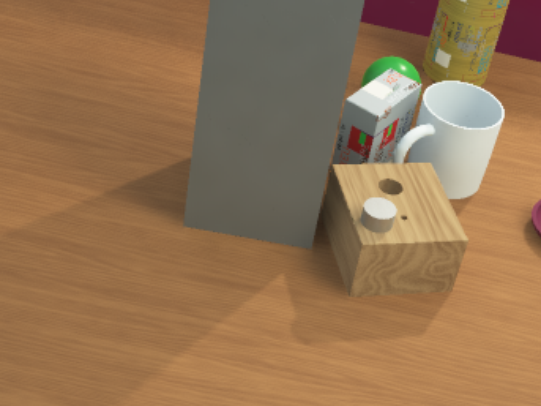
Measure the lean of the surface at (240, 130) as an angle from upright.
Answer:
about 0 deg
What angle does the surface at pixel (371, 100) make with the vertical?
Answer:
about 90 deg
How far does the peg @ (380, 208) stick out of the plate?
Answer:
about 1.4 centimeters
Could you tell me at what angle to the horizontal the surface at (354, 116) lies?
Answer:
about 90 deg
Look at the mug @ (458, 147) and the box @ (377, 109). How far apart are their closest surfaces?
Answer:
about 0.6 centimeters
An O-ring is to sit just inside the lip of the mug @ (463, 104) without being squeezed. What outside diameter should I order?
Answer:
about 6.8 centimeters
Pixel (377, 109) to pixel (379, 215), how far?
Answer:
about 12.5 centimeters
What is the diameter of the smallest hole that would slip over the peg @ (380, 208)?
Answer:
about 2.5 centimeters
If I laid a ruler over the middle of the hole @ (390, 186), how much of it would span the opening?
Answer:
about 2.0 centimeters
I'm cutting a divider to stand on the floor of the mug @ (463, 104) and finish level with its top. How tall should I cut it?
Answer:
about 7.4 centimeters
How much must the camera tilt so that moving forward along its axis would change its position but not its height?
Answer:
about 40 deg
